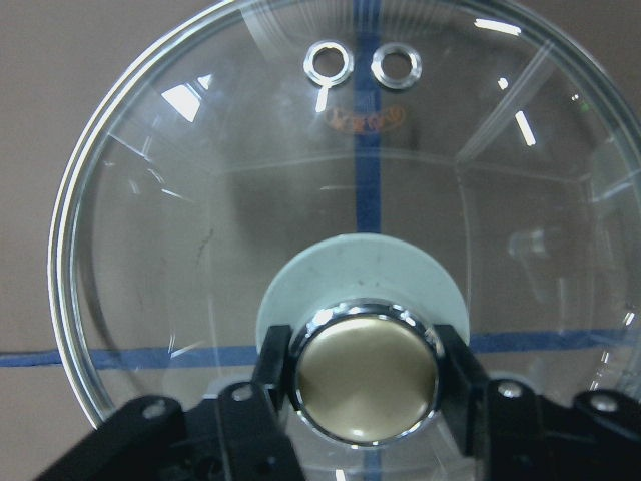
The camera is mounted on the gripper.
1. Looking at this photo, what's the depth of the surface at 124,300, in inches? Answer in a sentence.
The range from the camera to the surface at 124,300 is 8.0 in.
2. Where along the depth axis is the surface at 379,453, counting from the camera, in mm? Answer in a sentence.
In camera coordinates, the surface at 379,453 has a depth of 234 mm.
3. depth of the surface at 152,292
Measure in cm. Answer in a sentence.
The distance from the camera to the surface at 152,292 is 20.3 cm.
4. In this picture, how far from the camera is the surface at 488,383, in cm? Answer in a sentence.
The surface at 488,383 sits 11.2 cm from the camera.
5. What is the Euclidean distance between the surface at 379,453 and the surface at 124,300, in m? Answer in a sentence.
The direct distance between the surface at 379,453 and the surface at 124,300 works out to 0.143 m.
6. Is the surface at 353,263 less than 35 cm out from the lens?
Yes.
